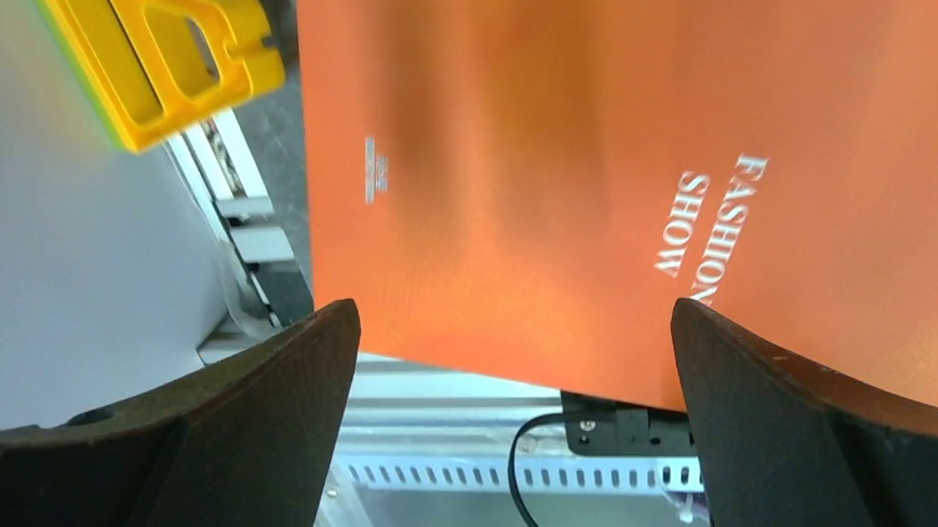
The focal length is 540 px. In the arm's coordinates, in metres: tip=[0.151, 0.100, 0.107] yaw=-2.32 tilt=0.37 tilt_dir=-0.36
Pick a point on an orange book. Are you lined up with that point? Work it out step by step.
Orange book: at (632, 124)
Spot straight below the gripper: (537, 215)
Error right in the image ~ 0.030 m
Error up in the image ~ 0.035 m
Image right, in the arm's axes = (cos(yaw), sin(yaw)) = (cos(-2.32), sin(-2.32)) = (-0.681, -0.732)
Image up, in the arm's axes = (-sin(yaw), cos(yaw)) = (0.732, -0.681)
Move = error right * image right + error up * image up = 0.030 * (-0.681, -0.732) + 0.035 * (0.732, -0.681) = (0.005, -0.046) m
Target = tip + move = (0.151, 0.100) + (0.005, -0.046) = (0.156, 0.054) m
Distance to move = sqrt(0.005**2 + (-0.046)**2) = 0.046 m
Lined up (within 0.02 m)? 0.046 >= 0.02, so no
